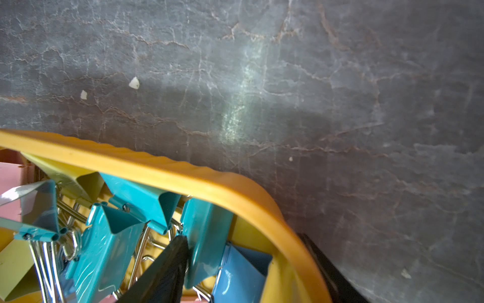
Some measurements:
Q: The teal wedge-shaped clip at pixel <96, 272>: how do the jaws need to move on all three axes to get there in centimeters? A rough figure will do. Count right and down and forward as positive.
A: [-8, 2, 0]
